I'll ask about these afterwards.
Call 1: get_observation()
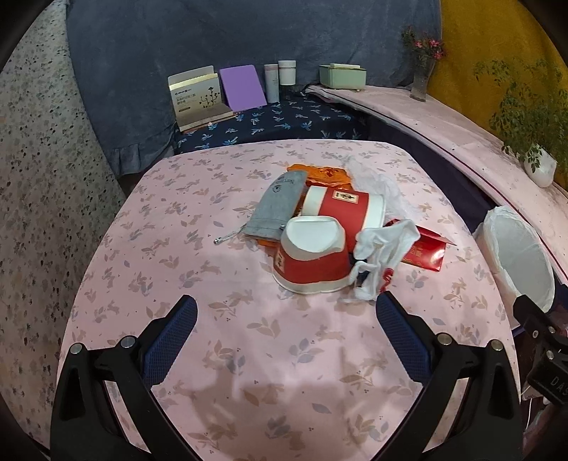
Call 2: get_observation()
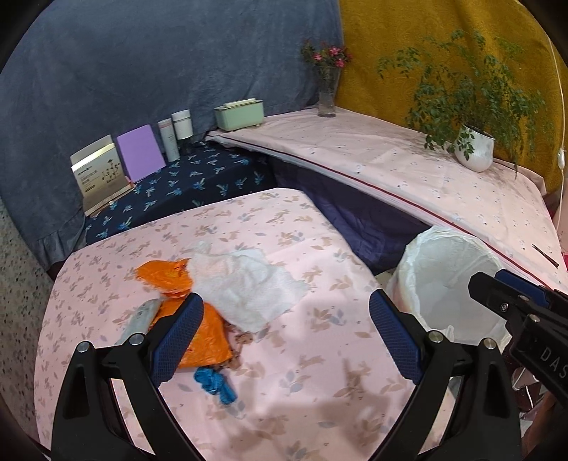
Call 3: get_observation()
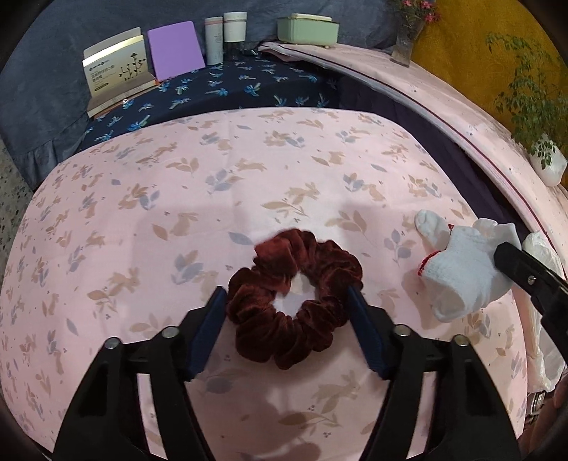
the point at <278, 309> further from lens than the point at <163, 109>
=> no
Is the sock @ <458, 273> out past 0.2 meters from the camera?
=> no
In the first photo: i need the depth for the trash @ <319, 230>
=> approx. 0.193 meters
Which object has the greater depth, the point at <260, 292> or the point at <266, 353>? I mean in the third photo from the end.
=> the point at <260, 292>
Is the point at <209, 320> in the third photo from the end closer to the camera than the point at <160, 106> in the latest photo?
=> yes
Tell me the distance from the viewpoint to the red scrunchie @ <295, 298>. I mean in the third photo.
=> approx. 0.135 meters
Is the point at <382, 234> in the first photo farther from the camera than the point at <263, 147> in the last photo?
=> no
